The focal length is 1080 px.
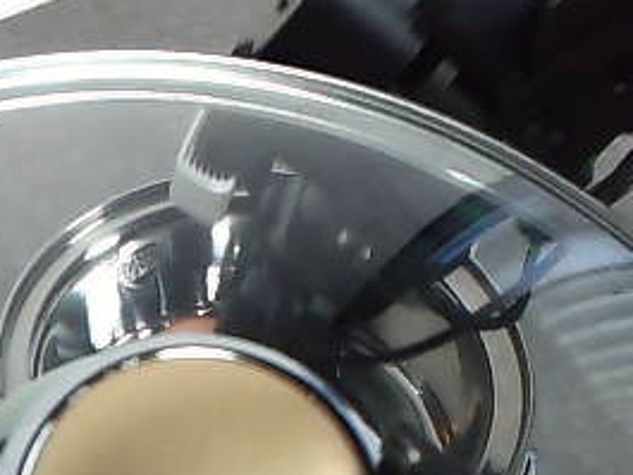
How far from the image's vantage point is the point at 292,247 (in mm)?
239

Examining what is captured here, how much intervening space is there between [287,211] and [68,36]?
681mm

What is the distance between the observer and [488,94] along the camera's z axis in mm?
378

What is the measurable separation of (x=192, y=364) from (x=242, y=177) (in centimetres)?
11.2

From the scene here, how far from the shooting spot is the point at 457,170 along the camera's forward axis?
22.5 cm

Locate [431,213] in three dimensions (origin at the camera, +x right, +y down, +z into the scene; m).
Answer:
(0.024, -0.005, 0.231)

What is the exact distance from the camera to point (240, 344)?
0.123 metres

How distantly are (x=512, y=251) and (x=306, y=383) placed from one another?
11.2 cm

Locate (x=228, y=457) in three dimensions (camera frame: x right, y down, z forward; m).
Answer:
(-0.009, 0.023, 0.114)

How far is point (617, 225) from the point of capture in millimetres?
214

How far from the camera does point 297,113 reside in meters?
0.222

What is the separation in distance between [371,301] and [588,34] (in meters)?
0.150

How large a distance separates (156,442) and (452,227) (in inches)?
5.01

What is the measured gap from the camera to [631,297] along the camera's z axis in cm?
21.3

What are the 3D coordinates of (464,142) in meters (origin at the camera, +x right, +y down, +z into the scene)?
(0.029, -0.019, 0.223)

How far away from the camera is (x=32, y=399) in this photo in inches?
5.29

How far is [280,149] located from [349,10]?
15.6 centimetres

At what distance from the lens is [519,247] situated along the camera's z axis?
224mm
